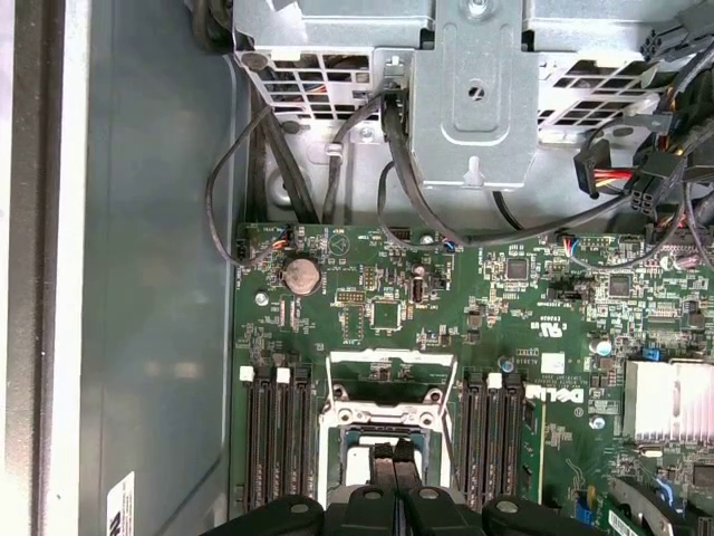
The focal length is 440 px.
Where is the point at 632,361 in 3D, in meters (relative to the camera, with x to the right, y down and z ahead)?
(0.157, 0.049, 0.248)

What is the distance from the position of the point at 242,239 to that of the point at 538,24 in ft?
0.589

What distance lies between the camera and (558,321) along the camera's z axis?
0.251 m

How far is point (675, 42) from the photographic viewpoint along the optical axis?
15.9 centimetres

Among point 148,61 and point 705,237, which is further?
point 705,237

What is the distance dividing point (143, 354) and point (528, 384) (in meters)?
0.189

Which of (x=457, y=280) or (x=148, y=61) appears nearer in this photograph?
(x=148, y=61)

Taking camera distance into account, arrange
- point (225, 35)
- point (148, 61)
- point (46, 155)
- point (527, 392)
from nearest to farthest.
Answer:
point (46, 155) → point (148, 61) → point (225, 35) → point (527, 392)

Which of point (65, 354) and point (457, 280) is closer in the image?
point (65, 354)

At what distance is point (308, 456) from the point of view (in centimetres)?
25.6

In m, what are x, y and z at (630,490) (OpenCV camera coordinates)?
(0.134, 0.105, 0.213)

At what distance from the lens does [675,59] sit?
16.2 cm

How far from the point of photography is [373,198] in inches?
10.62

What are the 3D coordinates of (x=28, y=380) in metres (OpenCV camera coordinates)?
(-0.081, 0.026, 0.109)

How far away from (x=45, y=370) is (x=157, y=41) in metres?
0.125

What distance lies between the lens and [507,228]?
26.7 centimetres

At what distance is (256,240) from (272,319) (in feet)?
0.155

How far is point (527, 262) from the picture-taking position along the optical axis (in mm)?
252

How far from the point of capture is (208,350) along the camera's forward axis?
22.9cm

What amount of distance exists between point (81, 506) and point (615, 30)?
246mm

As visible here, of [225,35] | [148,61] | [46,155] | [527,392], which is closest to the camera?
[46,155]

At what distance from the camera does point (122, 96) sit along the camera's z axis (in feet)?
0.471

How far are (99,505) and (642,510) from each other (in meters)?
0.227
